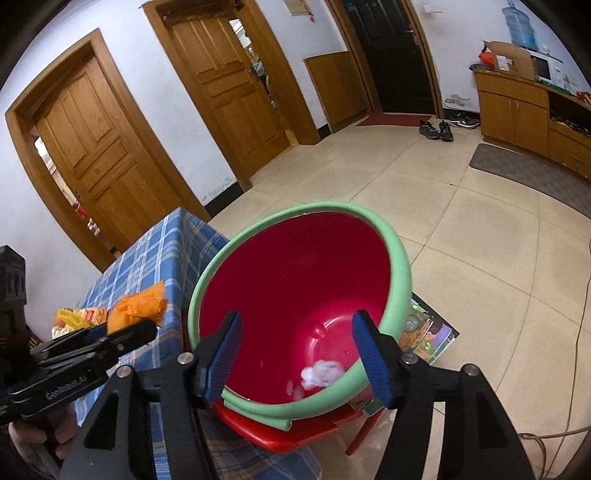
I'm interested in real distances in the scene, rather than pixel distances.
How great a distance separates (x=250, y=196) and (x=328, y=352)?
5.133 feet

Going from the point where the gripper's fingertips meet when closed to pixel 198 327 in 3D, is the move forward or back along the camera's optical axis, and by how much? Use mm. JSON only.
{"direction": "forward", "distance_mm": 110}

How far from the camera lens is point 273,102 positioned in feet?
6.673

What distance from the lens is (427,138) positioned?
1.417 metres

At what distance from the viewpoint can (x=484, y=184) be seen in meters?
0.870

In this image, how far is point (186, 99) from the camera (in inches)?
48.18

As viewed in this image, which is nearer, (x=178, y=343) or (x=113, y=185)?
(x=178, y=343)

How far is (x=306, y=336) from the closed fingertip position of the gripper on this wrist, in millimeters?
316

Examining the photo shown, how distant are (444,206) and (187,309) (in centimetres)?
110.1

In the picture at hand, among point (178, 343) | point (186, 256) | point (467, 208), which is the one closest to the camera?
point (178, 343)

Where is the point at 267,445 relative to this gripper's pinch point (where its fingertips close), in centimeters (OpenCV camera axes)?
(-2.8, 13.6, 2.4)

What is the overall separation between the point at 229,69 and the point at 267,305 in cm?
226.0

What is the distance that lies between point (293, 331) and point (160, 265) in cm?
26.4

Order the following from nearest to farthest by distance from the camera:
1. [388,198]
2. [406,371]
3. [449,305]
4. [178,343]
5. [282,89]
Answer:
[406,371] → [178,343] → [449,305] → [388,198] → [282,89]

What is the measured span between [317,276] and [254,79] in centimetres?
234.1

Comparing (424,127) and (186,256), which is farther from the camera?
(424,127)

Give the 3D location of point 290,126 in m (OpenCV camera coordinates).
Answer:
(-0.059, -1.405, 2.163)

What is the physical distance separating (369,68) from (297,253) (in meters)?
2.856

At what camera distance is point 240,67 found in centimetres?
159.5

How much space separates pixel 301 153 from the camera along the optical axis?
203.8cm

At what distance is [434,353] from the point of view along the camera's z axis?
0.318 m

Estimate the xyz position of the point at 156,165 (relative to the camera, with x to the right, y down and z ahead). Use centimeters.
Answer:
(-111.5, -72.2, 144.5)

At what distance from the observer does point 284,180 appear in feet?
5.601

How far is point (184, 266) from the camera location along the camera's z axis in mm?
322

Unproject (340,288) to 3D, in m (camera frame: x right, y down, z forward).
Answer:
(0.076, 0.057, 0.388)

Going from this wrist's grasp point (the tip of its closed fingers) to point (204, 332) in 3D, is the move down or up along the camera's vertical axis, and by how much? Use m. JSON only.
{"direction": "down", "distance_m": 0.055}

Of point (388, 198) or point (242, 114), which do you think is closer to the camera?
point (388, 198)
